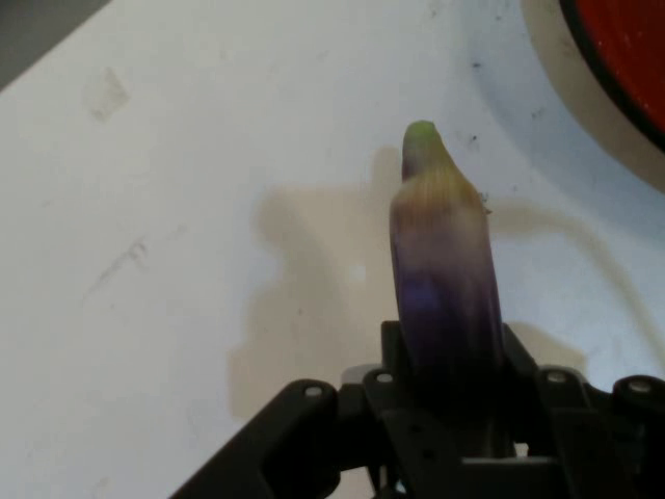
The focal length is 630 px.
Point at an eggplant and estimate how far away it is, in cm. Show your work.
Pixel: (445, 281)
Edges: (392, 260), (490, 246)
Apparent size = √((490 − 392)² + (260 − 246)²) = 99 px
Real size ≈ 2.4 cm
Depth = focal length × real size / apparent size = 630 × 2.4 / 99 = 15.3 cm
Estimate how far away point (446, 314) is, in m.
0.149
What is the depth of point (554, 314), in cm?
24.9
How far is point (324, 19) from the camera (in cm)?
28.0
